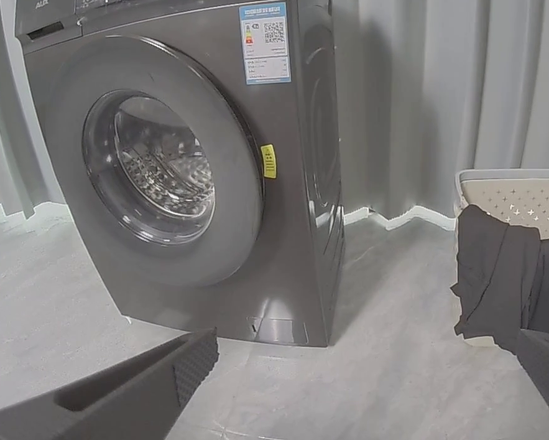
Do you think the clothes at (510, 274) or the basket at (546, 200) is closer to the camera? clothes
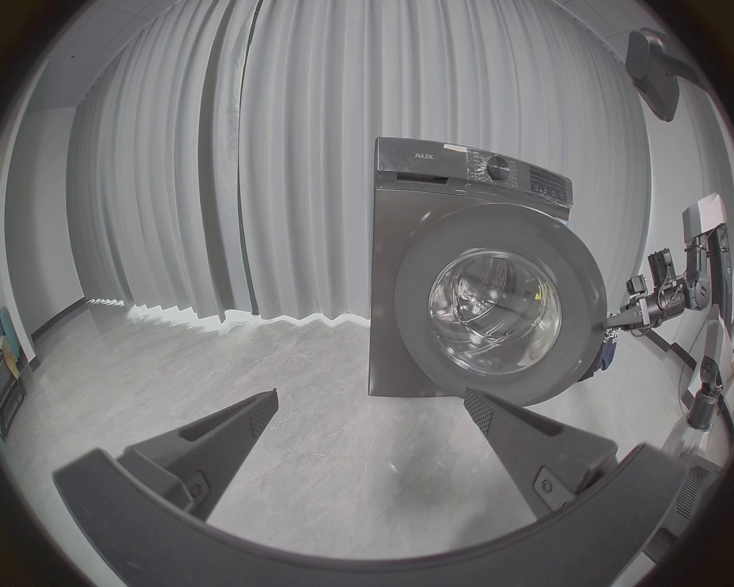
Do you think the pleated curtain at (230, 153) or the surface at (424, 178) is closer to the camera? surface at (424, 178)
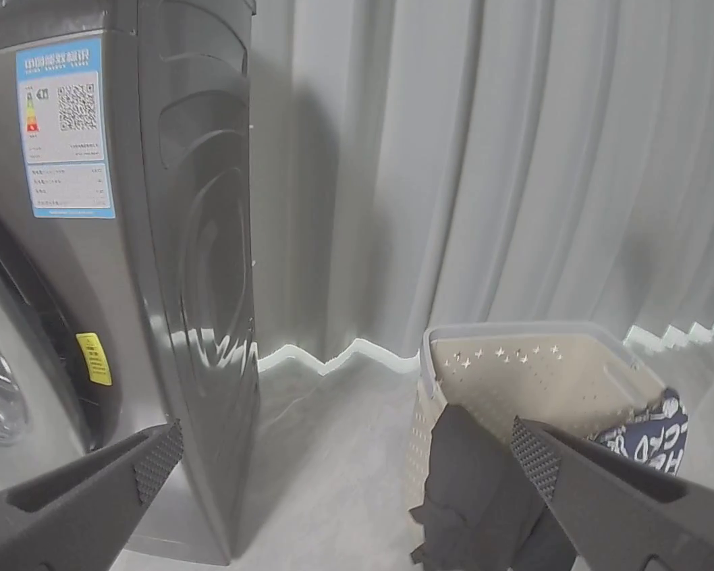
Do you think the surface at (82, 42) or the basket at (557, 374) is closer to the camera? surface at (82, 42)
